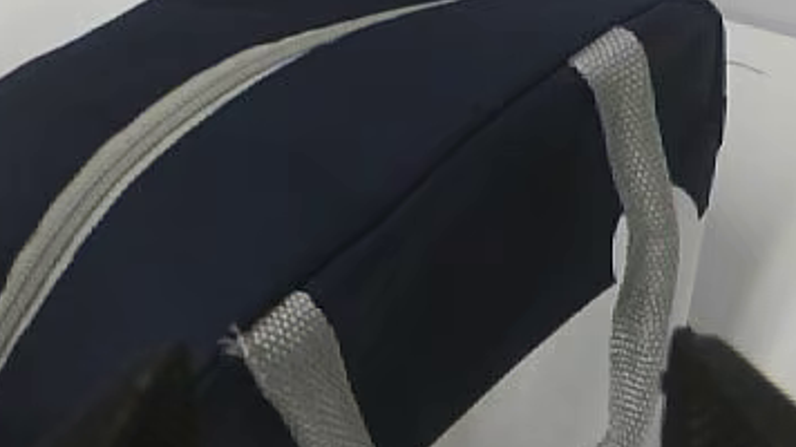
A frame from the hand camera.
* **the grey strap handle located at [620, 318] left-right offset from the jaws:** 60 millimetres right.
* **forward end effector travel left to the grey strap handle located at [620, 318]:** 175 millimetres.
